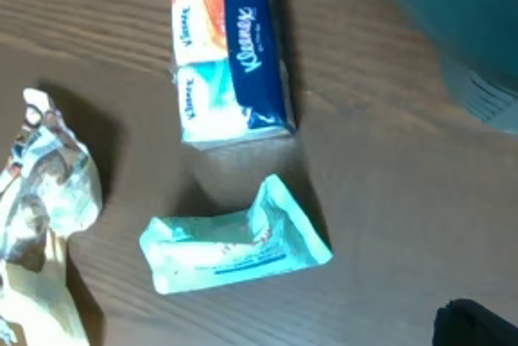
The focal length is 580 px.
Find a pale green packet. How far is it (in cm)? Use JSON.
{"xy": [251, 244], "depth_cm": 37.5}
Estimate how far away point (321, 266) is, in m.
0.411
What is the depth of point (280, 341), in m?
0.410
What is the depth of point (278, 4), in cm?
45.5
